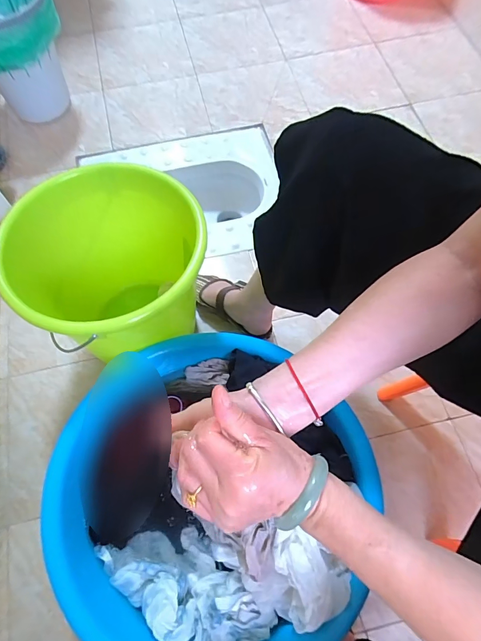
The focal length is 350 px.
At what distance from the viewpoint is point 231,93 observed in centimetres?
114.3

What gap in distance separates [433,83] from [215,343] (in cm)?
115.1

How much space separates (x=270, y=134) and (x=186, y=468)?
1074mm

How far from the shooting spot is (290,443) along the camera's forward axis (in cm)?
27.7

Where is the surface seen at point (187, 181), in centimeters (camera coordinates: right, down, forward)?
(-15.9, -40.1, 105.5)

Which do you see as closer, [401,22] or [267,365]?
[267,365]

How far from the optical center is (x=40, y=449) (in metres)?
0.67

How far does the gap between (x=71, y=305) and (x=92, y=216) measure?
205 mm

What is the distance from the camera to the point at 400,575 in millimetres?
234

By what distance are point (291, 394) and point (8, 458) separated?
660 mm

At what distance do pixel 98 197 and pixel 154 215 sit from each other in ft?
0.32

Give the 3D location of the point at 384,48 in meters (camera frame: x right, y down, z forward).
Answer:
(0.470, -0.893, 1.267)

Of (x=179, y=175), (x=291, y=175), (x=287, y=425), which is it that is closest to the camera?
(x=287, y=425)

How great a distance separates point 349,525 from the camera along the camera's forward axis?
25.3cm

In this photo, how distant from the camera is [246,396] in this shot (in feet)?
1.02

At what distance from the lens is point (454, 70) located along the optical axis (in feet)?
3.95

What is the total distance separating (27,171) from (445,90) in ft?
4.18

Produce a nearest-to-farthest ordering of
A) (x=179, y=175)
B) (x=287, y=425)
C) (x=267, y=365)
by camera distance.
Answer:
(x=287, y=425)
(x=267, y=365)
(x=179, y=175)

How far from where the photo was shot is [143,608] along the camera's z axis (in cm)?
48.8

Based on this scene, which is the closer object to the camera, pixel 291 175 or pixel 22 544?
pixel 291 175

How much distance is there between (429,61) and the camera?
1224mm

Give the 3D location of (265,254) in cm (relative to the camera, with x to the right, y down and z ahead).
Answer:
(3.5, -9.7, 53.7)

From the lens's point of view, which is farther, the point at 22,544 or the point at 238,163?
the point at 238,163
